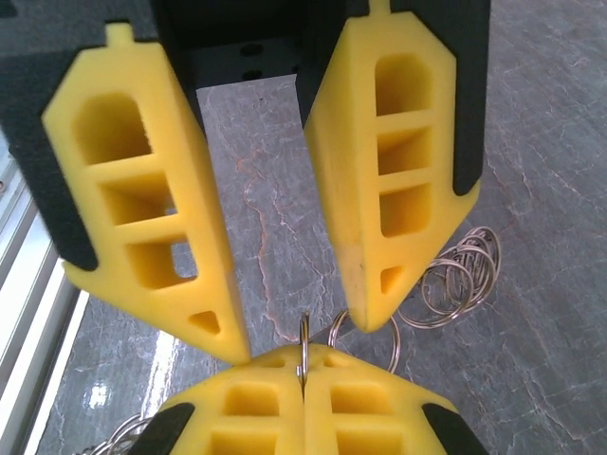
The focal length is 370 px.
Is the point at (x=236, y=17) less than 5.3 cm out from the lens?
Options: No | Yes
No
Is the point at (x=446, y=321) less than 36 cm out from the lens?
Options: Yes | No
Yes
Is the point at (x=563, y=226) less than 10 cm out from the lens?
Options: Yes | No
No
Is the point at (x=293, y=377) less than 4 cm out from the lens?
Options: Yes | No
No
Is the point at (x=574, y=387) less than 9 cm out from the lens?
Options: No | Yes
No
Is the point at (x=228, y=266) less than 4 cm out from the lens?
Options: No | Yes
No
